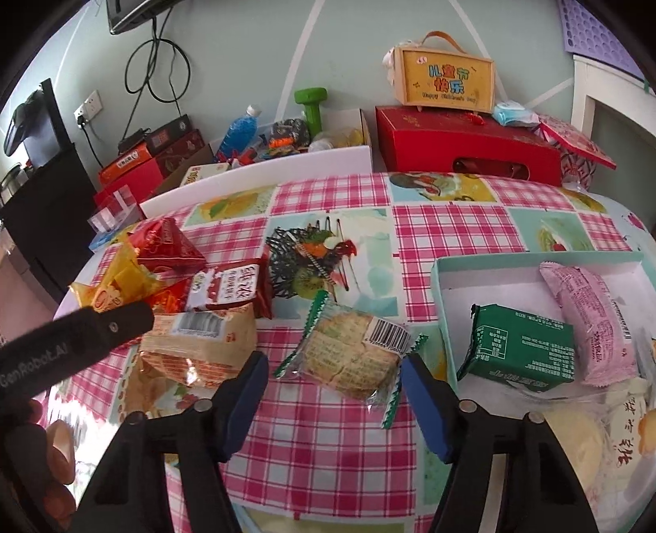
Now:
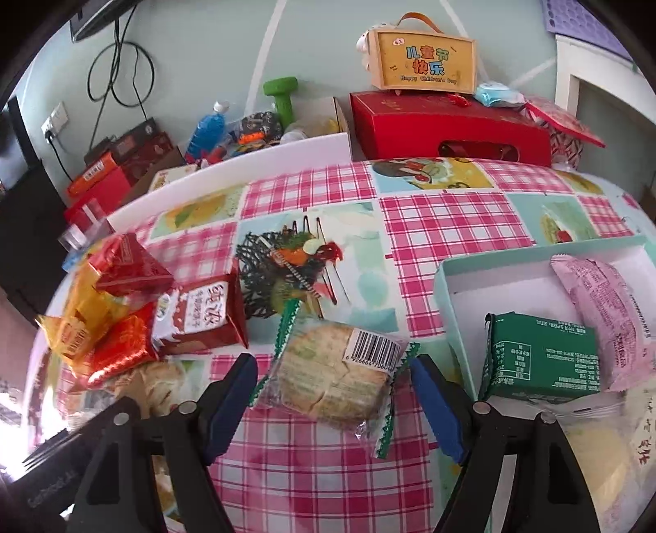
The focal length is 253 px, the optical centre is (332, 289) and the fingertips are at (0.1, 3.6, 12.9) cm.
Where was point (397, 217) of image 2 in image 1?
[406, 223]
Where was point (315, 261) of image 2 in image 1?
[333, 255]
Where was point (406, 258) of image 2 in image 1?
[410, 257]
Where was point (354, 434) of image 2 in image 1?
[366, 402]
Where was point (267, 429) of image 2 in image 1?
[295, 393]
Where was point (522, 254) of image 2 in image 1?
[513, 259]
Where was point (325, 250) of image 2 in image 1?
[342, 247]
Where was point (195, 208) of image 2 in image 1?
[228, 203]
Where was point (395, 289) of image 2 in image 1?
[399, 282]
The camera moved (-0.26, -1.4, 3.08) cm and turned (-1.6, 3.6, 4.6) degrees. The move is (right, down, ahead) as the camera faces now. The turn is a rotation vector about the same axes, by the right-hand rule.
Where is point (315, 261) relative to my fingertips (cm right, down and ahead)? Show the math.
Match in image 1: (333, 255)
Lens distortion: small
Corrected for the turn = (333, 255) rotated by (1.6, -3.6, -4.6) degrees = (314, 248)
Disparity in y = 248 − 261 = -13 px
Pixels from centre = 248 − 289 = -41 px
Depth = (focal length × move down − pixels from centre × move ahead) ÷ disparity = (253 × (-1.4) − (-41) × 3.08) ÷ (-13) = (-354.2 − (-126.28)) ÷ (-13) = -227.92 ÷ (-13) = 17.5 cm
Right of the camera = (x − centre x) × depth ÷ focal length = (315 − 332) × 17.5 ÷ 253 = -1.2 cm
Down from the camera = (y − centre y) × depth ÷ focal length = (261 − 289) × 17.5 ÷ 253 = -1.9 cm
From the fingertips = (right, down, depth) − fingertips = (-1.2, -1.9, 17.5) − (0.1, 3.6, 12.9) = (-1.3, -5.5, 4.6) cm
Between the fingers? no
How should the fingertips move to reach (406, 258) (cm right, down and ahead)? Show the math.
Match in image 1: (410, 257)
Lens distortion: too large to triangulate
Depth by eye ≈ 16.9 cm
Right of the camera ≈ 5.1 cm
Down from the camera ≈ -2.1 cm
From the fingertips = (right, down, depth) − fingertips = (5.1, -2.1, 16.9) − (0.1, 3.6, 12.9) = (5.0, -5.7, 4.0) cm
Between the fingers? no
